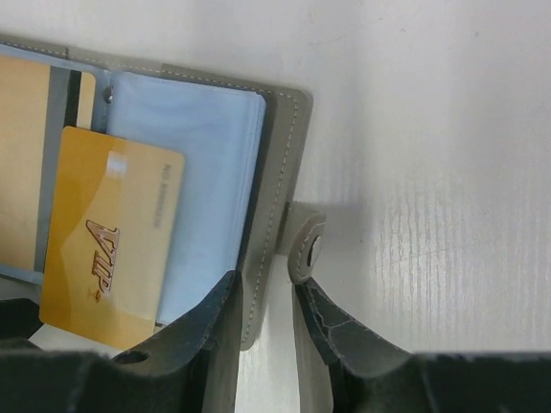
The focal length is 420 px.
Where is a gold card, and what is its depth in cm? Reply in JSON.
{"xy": [118, 181], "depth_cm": 16.1}
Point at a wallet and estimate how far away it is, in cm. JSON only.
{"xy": [129, 80], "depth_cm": 15.8}
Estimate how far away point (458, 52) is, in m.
0.144
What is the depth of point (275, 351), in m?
0.170
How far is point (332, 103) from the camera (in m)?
0.154
